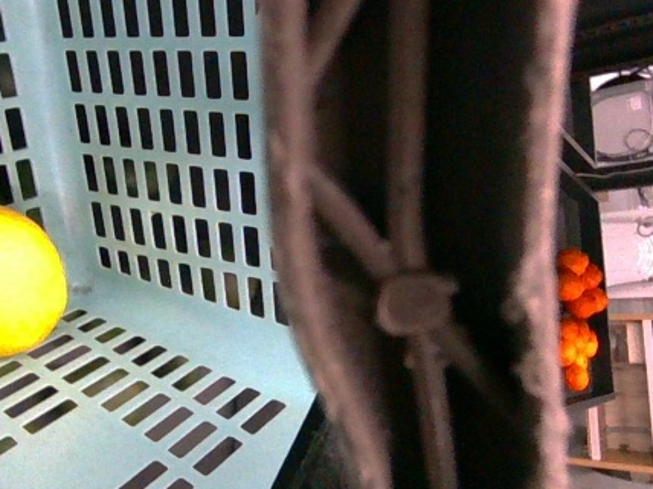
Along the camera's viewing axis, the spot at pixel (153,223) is 0.321 m out.
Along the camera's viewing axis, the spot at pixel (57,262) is 0.285 m out.
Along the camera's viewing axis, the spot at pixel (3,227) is 0.263 m out.
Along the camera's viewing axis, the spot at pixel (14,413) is 0.271 m out.
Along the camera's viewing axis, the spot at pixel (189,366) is 0.293 m out.
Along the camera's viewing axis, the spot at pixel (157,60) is 0.282 m out.
